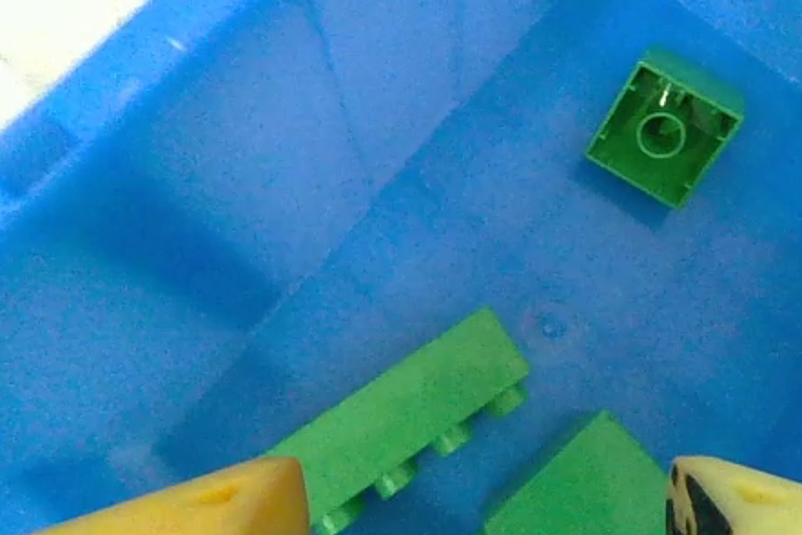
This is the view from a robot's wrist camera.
If a loop walks image rows from top to bottom, which of the green brick located at (579, 532) or the green lego located at (675, 115) does it hit first?
the green lego

If this image were projected onto a see-through screen, is the green lego located at (675, 115) on the left or right for viewers on the projector's side?
right

